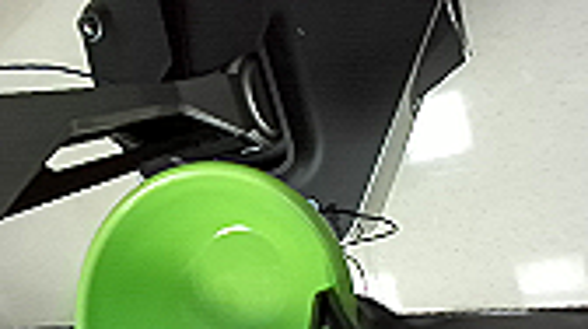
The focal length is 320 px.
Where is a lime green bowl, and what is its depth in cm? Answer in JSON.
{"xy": [211, 253], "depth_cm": 18.7}
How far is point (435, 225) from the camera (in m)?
0.73
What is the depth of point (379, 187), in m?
0.47
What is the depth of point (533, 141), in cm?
62.3
